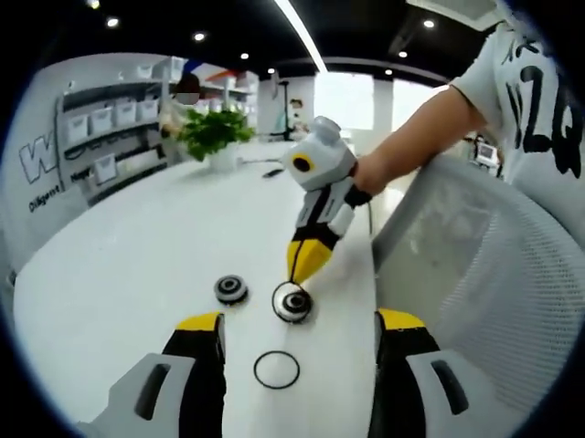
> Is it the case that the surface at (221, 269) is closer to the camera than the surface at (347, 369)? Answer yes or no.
No
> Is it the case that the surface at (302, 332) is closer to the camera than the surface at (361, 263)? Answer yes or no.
Yes
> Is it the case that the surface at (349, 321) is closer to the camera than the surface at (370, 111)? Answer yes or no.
Yes
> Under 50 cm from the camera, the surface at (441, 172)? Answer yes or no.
Yes
